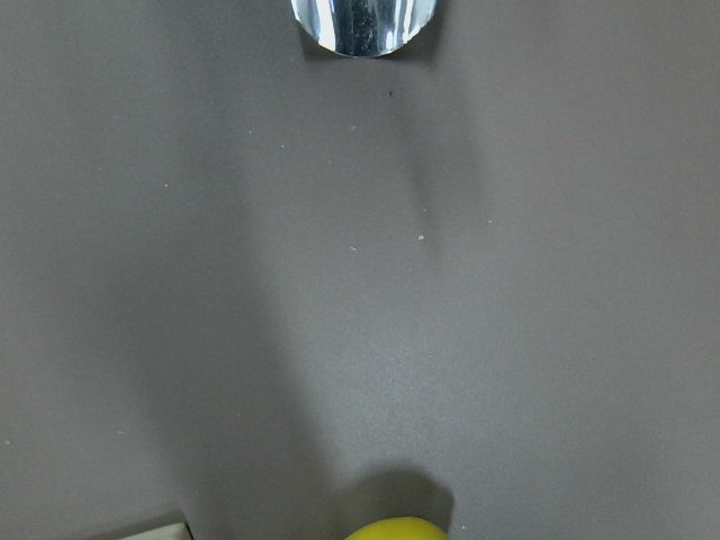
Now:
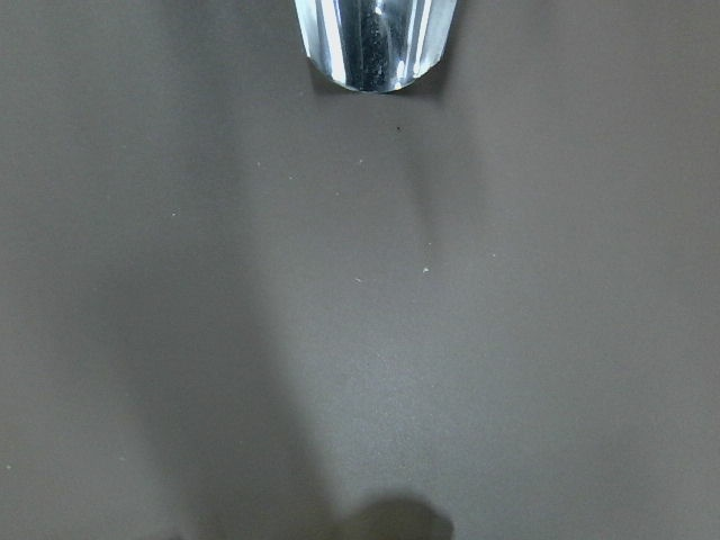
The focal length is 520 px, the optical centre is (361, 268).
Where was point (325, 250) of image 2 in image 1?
[319, 219]
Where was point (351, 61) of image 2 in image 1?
[341, 25]
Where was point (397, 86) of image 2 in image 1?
[388, 49]
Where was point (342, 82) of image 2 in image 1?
[332, 47]
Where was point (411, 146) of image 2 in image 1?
[404, 112]
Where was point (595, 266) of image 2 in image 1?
[594, 231]
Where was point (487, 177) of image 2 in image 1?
[482, 142]
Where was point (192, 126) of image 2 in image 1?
[183, 95]
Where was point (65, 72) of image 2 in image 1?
[54, 43]
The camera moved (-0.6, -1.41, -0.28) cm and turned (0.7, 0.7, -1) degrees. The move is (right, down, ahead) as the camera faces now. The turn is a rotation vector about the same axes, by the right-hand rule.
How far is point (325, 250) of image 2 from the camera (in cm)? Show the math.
Match in image 1: (319, 219)
Lens distortion: small
With the camera's turn undone = (319, 219) rotated by (-0.7, -0.7, 1) degrees = (313, 225)
Parallax in y = 225 - 250 = -25 px
Pixels from centre = 225 - 268 = -43 px
Depth = (focal length * move down - pixels from centre * move ahead) / parallax = (520 * (-1.41) - (-43) * (-0.28)) / (-25) = (-733.2 - 12.04) / (-25) = -745.24 / (-25) = 29.8 cm
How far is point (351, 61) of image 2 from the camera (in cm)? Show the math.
Match in image 1: (341, 25)
Lens distortion: small
With the camera's turn undone = (341, 25) rotated by (-0.7, -0.7, 1) degrees = (339, 32)
Parallax in y = 32 - 61 = -29 px
Pixels from centre = 32 - 268 = -236 px
Depth = (focal length * move down - pixels from centre * move ahead) / parallax = (520 * (-1.41) - (-236) * (-0.28)) / (-29) = (-733.2 - 66.08) / (-29) = -799.28 / (-29) = 27.6 cm
